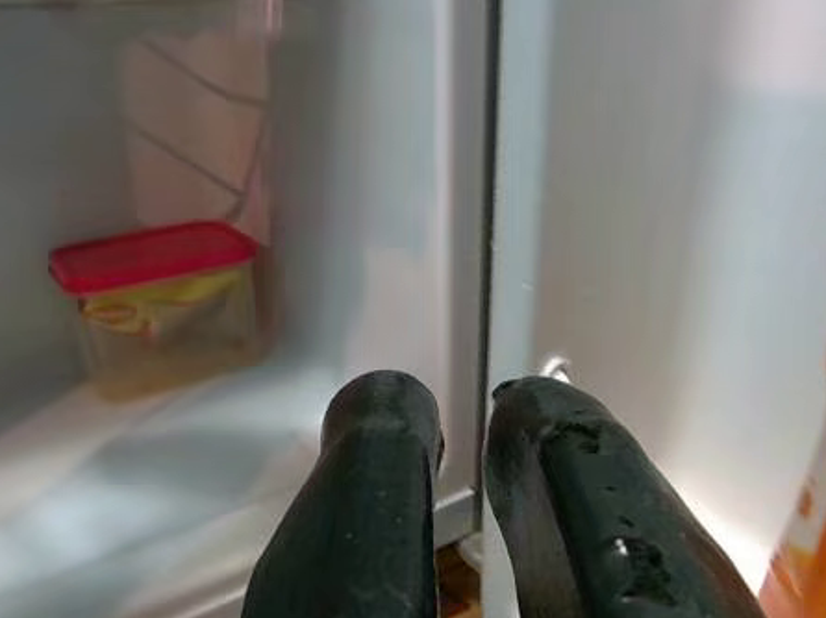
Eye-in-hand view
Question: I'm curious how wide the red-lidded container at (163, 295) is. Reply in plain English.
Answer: I'd estimate 0.091 m.

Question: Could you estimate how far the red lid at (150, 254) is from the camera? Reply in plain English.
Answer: Around 0.393 m.

